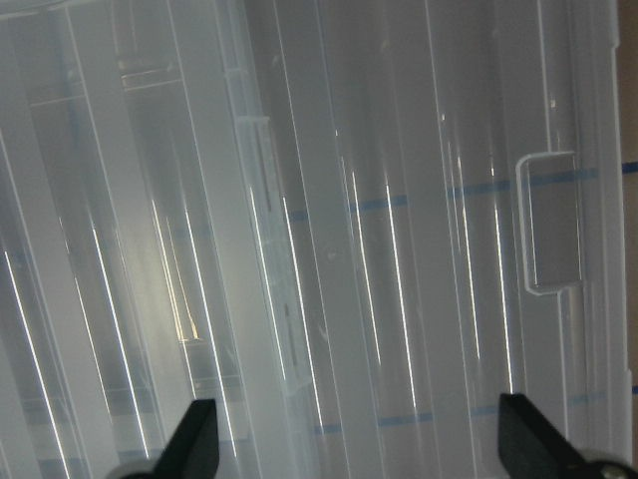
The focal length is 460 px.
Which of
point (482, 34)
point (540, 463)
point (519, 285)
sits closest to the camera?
point (540, 463)

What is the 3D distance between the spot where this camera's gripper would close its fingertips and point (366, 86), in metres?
0.35

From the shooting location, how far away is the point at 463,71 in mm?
436

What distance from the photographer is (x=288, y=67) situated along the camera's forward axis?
43.9cm

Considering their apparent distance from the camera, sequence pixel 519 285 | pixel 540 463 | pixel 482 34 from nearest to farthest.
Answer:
pixel 540 463, pixel 482 34, pixel 519 285

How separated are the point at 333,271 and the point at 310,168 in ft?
0.35

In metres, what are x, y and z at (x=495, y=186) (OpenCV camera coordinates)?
(0.169, -0.050, 0.455)

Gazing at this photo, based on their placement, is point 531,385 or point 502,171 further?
point 531,385

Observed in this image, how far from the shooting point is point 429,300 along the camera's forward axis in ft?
1.57

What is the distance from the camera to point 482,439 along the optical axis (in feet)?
1.66

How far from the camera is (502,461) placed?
5.73 inches

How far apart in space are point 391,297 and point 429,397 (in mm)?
121

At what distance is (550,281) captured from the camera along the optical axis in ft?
1.54

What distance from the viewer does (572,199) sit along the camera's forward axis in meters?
0.46

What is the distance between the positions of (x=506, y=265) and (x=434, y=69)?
208mm

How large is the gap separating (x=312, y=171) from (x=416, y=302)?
173 millimetres

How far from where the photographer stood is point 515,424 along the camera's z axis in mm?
135

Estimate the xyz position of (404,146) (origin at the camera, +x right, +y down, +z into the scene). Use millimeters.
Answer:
(77, -88, 451)

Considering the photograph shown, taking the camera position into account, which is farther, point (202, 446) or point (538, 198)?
point (538, 198)

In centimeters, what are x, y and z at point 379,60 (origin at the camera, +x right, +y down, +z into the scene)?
(5.1, -16.7, 43.7)

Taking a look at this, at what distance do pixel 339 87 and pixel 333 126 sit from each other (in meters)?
0.04

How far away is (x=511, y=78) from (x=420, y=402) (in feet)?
1.13

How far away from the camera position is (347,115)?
0.45 metres

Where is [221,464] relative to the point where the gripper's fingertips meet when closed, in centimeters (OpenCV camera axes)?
(-11.8, 17.6, 31.7)

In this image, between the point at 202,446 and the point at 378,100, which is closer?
the point at 202,446

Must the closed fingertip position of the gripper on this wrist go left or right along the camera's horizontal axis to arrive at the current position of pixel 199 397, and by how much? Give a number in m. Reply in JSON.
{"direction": "left", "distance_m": 0.140}

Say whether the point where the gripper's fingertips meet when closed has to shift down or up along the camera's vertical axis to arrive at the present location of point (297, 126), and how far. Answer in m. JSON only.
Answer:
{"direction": "up", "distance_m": 0.167}
